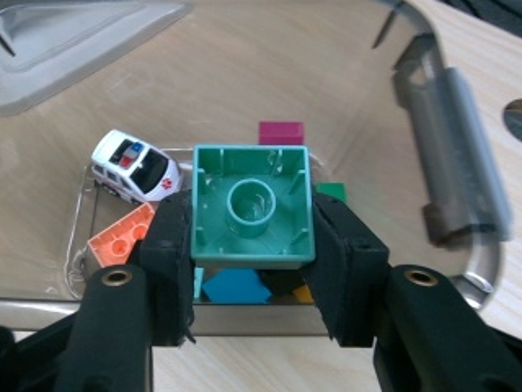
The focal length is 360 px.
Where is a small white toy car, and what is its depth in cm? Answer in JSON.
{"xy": [136, 170], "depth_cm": 24.2}
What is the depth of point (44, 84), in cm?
31.4
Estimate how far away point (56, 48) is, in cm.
33.3
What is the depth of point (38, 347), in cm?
6.4
